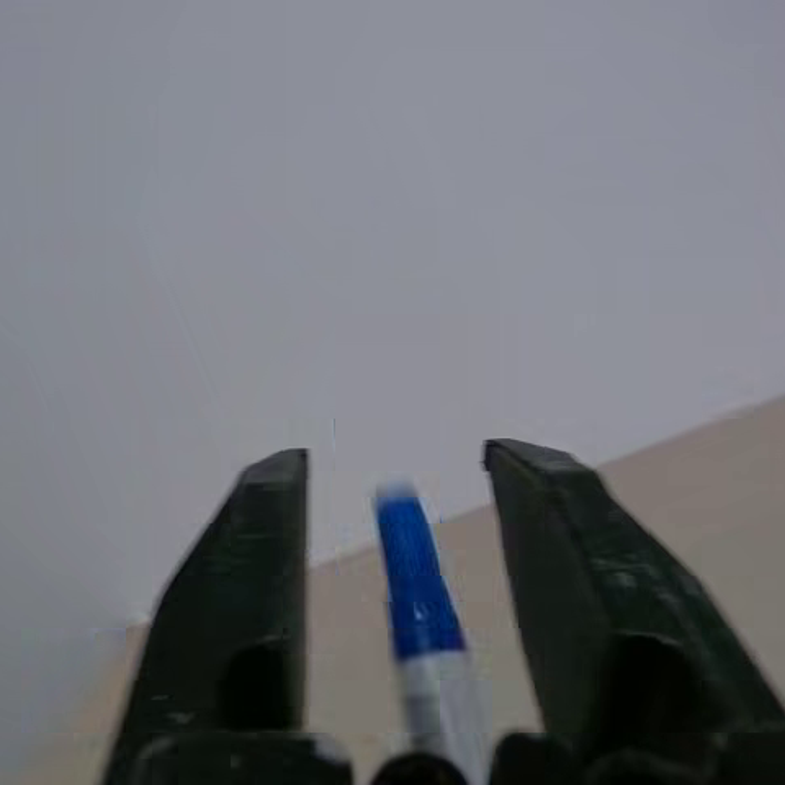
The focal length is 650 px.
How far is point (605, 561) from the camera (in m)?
0.069
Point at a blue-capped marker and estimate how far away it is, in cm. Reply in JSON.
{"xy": [435, 669], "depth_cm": 9.0}
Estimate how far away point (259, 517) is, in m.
0.077
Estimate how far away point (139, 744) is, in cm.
6.3
